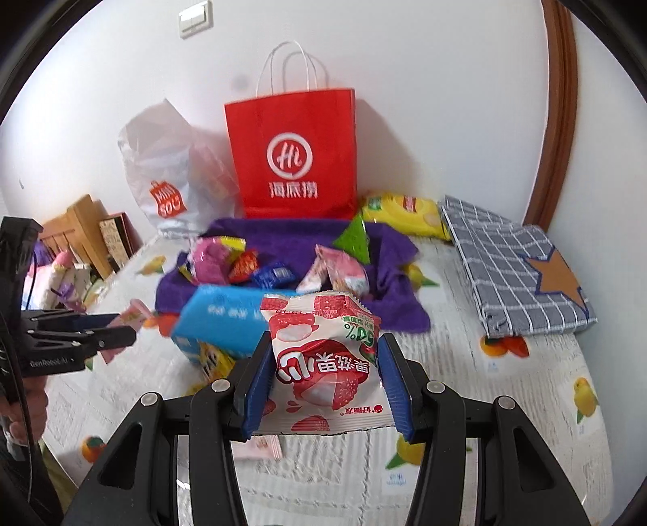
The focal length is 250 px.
> Could you estimate how far the point at 450,374 is from the camera (centimetres)?
around 24 cm
> Of the point at 381,154 and the point at 289,385, which is a longer way from the camera?
the point at 381,154
> Of the point at 527,163 and the point at 475,336, which is a longer way from the camera?
the point at 527,163
> how far between the point at 381,154 and the point at 450,374
In centimetres, please.
around 43 cm
> At what distance from the camera does the point at 425,130 appear (centimetres)?
around 42 cm
> Looking at this photo, what's the depth of the point at 393,173 (centimetres)?
around 50 cm
> In three-dimensional space, how far apart are the point at 393,173 and the point at 527,163 (centimetres)?
around 34 cm
